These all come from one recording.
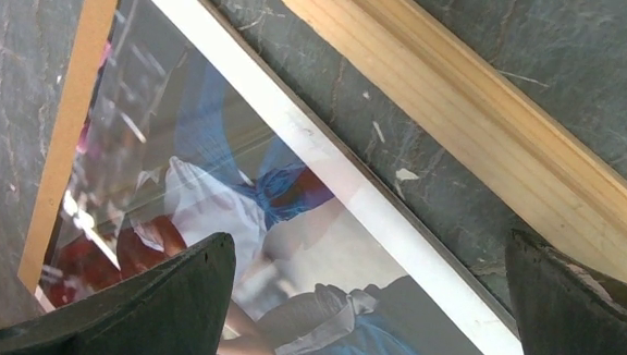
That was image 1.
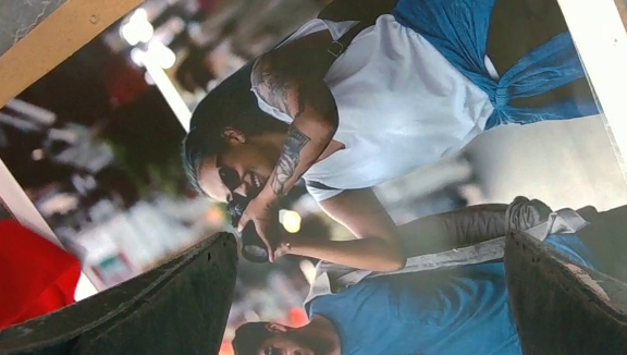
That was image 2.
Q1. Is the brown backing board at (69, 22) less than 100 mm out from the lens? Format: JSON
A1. {"answer": false}

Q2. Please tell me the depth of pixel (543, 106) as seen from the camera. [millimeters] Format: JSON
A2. {"answer_mm": 168}

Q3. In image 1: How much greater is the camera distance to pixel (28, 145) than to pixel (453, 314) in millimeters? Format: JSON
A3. {"answer_mm": 150}

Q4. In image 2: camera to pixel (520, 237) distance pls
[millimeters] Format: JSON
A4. {"answer_mm": 127}

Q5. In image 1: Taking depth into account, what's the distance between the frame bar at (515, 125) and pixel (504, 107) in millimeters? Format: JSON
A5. {"answer_mm": 6}

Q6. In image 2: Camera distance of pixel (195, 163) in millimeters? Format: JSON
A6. {"answer_mm": 227}

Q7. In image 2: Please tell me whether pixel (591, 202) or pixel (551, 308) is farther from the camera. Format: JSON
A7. {"answer": "pixel (591, 202)"}

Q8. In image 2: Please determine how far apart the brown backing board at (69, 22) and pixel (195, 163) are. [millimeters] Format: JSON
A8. {"answer_mm": 83}

